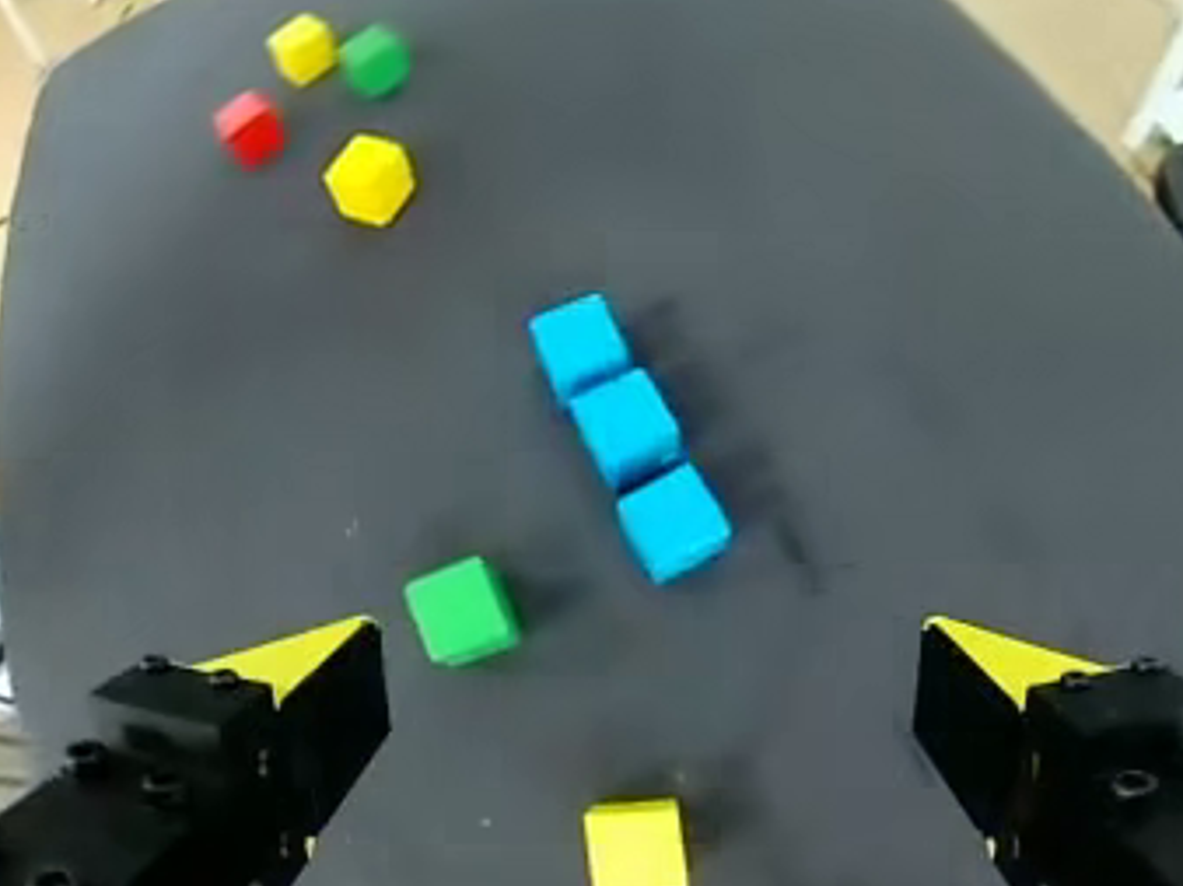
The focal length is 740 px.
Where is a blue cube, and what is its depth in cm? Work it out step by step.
Position in the image: (673, 520)
Endpoints: (631, 548), (717, 501)
Span in the image = sqrt((717 - 631)**2 + (548 - 501)**2) = 98 px
Real span ~ 3.4 cm
Distance from the camera = focal length * real span / span in the image = 740 * 3.4 / 98 = 25.7 cm
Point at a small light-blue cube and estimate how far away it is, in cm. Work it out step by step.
Position in the image: (579, 344)
Endpoints: (559, 305), (598, 384)
Span in the image = sqrt((598 - 559)**2 + (384 - 305)**2) = 88 px
Real span ~ 3.6 cm
Distance from the camera = focal length * real span / span in the image = 740 * 3.6 / 88 = 30.3 cm
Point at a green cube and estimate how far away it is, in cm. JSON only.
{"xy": [463, 614], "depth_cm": 23.7}
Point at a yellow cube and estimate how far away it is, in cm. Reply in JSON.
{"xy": [635, 842], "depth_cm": 20.3}
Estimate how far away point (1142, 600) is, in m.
0.265
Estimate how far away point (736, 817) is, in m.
0.232
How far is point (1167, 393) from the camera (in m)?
0.310
